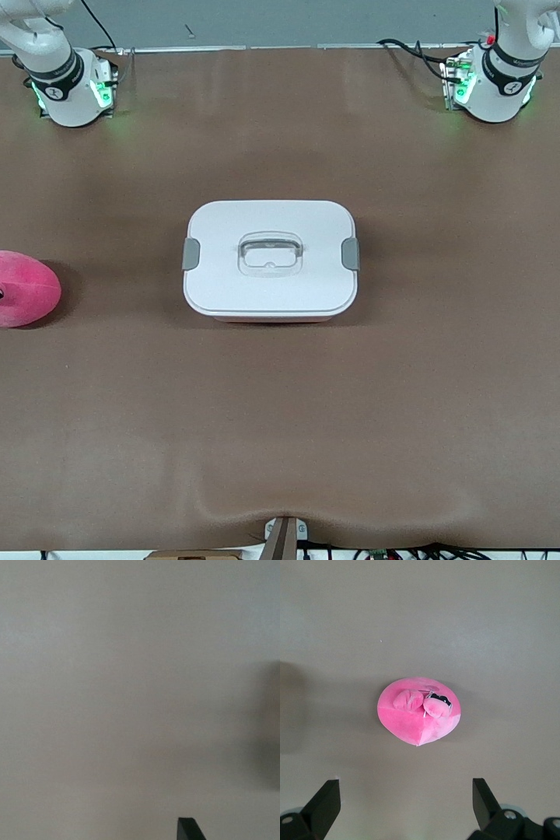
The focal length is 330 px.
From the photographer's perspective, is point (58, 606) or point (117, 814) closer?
point (58, 606)

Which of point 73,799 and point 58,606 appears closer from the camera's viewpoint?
point 58,606

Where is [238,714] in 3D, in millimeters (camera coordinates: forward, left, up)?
(660, -188, -29)

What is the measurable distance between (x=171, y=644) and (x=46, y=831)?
45.8cm

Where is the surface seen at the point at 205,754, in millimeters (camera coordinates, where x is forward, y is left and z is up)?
(665, -127, -108)

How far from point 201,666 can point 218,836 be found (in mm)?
347

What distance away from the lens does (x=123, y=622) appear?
627mm

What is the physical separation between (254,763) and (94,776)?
319 mm

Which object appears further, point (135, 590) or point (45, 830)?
point (45, 830)

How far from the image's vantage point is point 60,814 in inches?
26.04

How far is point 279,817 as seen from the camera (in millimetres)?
689

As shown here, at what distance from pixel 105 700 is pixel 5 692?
198mm

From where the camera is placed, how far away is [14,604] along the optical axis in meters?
0.610

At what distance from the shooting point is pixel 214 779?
672 millimetres

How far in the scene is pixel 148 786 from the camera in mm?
665

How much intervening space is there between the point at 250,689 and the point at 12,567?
0.507 m

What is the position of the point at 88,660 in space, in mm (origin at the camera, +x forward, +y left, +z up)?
(631, 99, 75)

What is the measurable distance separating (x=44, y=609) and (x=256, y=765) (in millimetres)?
511

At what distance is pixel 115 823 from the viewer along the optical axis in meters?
0.670

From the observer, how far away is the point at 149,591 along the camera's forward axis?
2.047ft

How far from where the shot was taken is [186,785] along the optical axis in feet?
2.199
